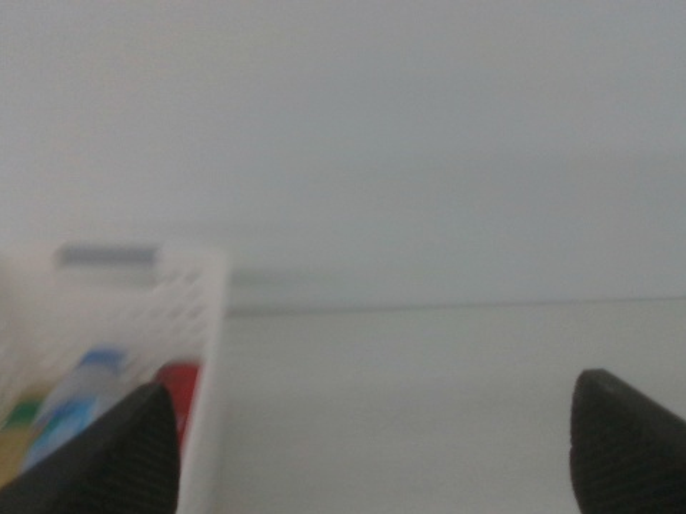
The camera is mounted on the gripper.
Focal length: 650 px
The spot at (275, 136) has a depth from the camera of 57.0 cm.
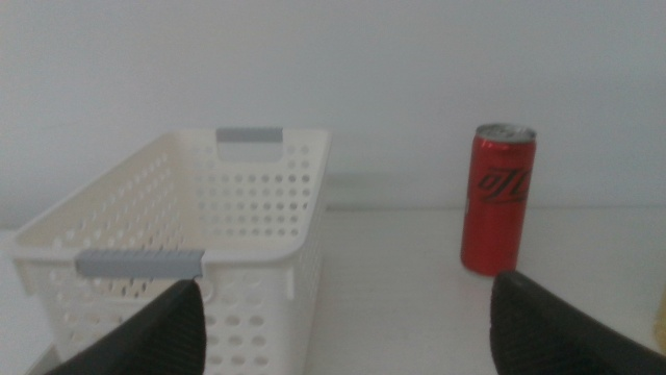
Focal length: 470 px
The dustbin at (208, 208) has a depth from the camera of 54.6 cm.
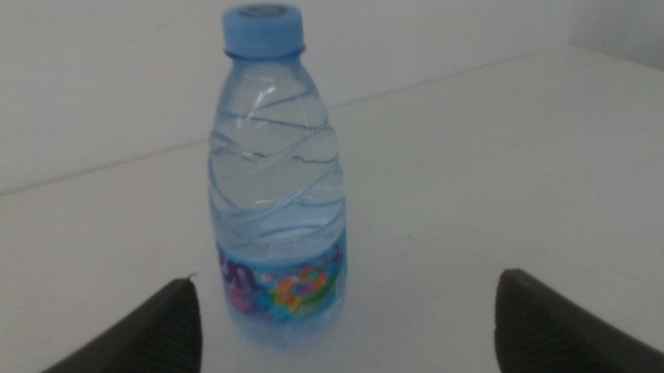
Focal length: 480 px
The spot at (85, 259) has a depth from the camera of 32.1 cm.
